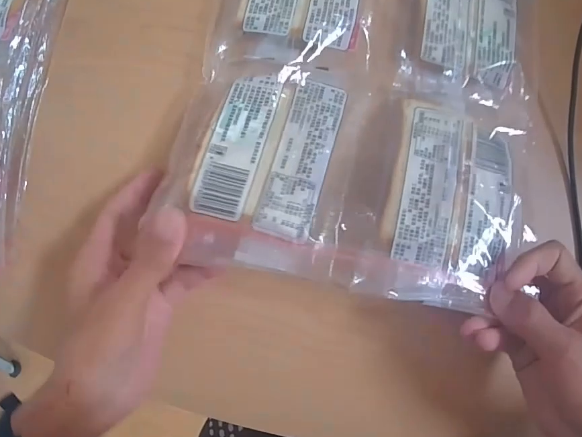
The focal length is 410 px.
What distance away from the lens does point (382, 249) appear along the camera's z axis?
9.46 inches

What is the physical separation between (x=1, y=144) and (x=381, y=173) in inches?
10.99

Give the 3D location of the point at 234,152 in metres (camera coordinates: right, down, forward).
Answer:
(-0.034, -0.041, 0.249)

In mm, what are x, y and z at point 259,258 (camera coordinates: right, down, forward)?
(-18, 23, 238)

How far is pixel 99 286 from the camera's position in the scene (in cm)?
22.6

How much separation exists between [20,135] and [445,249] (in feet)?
1.05

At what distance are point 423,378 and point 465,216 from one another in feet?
0.43

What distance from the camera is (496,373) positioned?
0.956ft

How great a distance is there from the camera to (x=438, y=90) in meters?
0.27

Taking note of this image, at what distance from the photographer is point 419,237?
23.9 centimetres

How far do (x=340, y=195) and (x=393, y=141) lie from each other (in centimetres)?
5.2

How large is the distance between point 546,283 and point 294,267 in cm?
16.5

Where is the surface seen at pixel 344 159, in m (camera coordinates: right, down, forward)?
(0.034, -0.037, 0.260)

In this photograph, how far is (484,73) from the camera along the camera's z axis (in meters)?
0.26

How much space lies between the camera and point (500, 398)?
0.29m

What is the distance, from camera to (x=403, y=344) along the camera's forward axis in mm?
288

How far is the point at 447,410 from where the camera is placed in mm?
287
